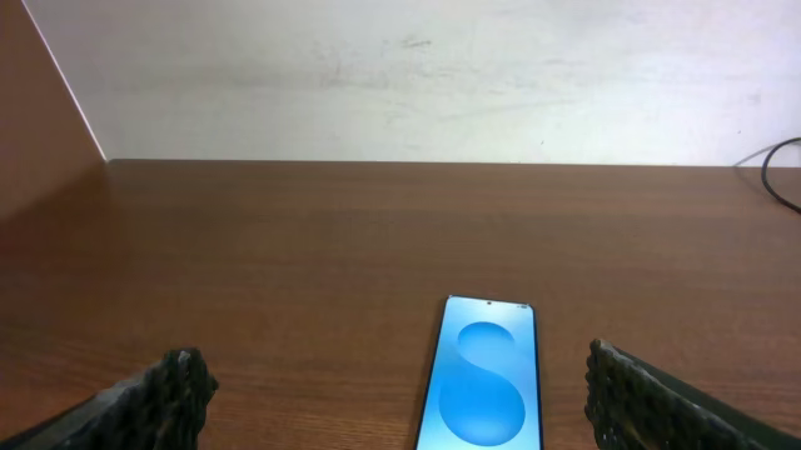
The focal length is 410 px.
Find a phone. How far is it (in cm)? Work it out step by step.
Pixel: (482, 408)
Endpoints: (431, 373), (537, 373)
Size in pixels = 537 − 431 = 106 px
Actual size ≈ 7.3 cm
Depth = focal length × actual size / size in pixels = 410 × 7.3 / 106 = 28.2 cm
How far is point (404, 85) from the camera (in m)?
0.563
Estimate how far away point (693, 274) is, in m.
0.377
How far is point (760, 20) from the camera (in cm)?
48.1
